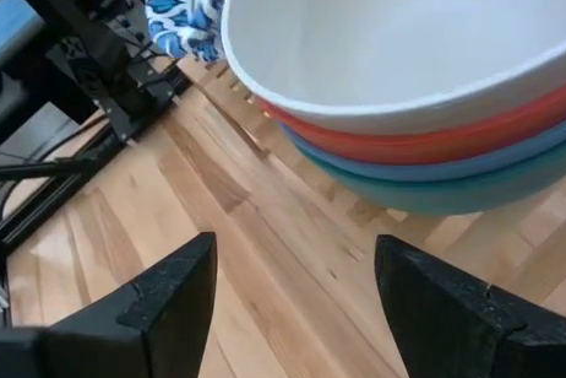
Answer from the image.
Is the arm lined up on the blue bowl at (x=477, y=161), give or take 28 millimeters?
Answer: No
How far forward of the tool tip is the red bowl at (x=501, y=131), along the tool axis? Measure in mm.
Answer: 19 millimeters
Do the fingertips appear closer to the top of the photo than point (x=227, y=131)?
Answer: No
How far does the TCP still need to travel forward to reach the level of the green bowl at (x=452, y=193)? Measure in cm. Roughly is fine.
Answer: 4 centimeters
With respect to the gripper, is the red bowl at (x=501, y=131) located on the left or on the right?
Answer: Right
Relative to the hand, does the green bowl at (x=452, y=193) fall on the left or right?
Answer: Right
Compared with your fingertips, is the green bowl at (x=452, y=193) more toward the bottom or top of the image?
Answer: Top
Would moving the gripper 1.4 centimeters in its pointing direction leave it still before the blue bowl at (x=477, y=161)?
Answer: Yes
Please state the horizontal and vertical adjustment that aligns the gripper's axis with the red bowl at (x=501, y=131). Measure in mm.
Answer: Right 59 millimeters / up 29 millimeters
